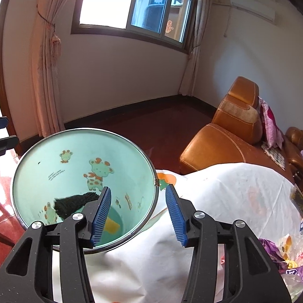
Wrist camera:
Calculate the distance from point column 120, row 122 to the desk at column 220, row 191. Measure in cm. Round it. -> Approximately 140 centimeters
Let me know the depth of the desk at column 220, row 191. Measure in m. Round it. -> Approximately 0.19 meters
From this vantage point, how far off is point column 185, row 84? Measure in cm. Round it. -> Approximately 224 centimeters
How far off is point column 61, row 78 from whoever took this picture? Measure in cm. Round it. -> Approximately 82 centimeters
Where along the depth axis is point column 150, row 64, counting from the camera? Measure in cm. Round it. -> Approximately 147 centimeters
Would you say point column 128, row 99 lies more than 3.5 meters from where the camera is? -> Nope
